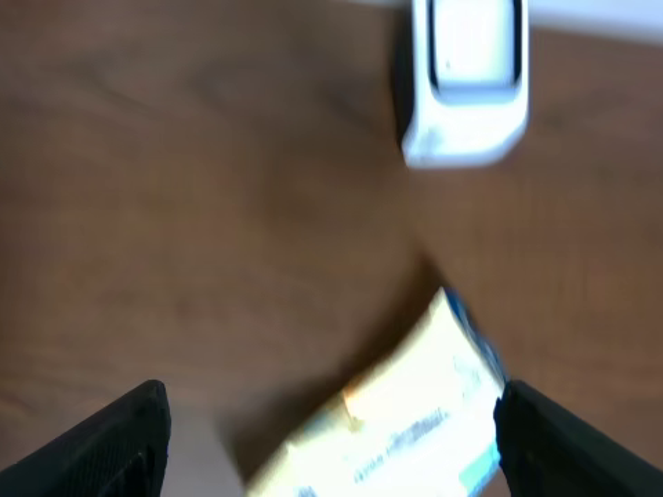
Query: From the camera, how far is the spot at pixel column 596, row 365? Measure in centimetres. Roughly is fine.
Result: 36 centimetres.
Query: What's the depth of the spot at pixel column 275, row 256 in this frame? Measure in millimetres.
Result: 333 millimetres.
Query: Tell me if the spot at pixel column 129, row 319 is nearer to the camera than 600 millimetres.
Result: Yes.
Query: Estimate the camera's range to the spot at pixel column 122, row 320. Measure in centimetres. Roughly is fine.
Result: 31 centimetres.
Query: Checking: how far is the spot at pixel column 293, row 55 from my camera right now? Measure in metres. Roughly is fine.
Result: 0.36 metres.
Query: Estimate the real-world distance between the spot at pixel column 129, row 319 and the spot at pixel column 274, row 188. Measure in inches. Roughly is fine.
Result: 5 inches.
